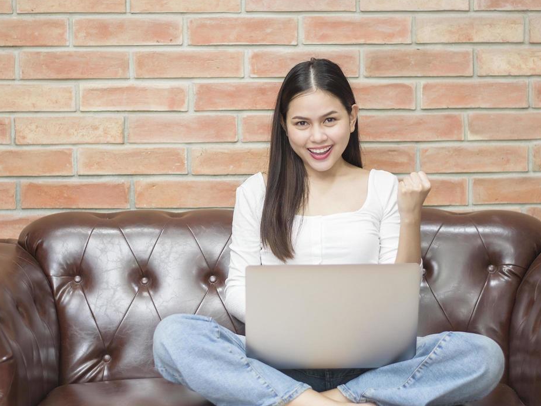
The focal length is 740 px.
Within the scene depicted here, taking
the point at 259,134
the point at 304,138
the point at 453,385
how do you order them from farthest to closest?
1. the point at 259,134
2. the point at 304,138
3. the point at 453,385

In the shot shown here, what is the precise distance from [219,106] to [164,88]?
0.17 meters

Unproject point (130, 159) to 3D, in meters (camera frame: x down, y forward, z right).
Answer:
(-0.13, 2.18, -0.41)

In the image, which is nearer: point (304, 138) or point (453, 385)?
point (453, 385)

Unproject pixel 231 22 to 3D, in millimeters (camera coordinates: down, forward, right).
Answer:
(-521, 2155, -112)

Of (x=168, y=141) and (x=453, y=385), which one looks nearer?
(x=453, y=385)

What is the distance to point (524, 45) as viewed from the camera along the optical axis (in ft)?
7.08

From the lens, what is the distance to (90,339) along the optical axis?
1.88 metres

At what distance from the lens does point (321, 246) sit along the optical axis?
1818 mm

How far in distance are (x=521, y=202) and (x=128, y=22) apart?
1266 millimetres

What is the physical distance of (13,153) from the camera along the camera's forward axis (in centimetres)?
217

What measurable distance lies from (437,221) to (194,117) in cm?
76

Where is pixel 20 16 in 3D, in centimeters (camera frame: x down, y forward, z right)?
(-54, 216, -72)

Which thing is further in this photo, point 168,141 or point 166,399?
point 168,141

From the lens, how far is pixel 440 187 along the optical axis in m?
2.18

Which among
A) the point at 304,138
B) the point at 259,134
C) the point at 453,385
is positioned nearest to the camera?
the point at 453,385

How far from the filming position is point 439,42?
2.16 metres

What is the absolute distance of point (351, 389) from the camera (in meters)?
1.50

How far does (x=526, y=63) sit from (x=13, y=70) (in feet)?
4.90

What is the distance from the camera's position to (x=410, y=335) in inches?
56.3

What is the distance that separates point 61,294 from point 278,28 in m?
0.97

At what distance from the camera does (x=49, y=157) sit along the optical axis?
2175mm

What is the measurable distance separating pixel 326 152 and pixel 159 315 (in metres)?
0.60
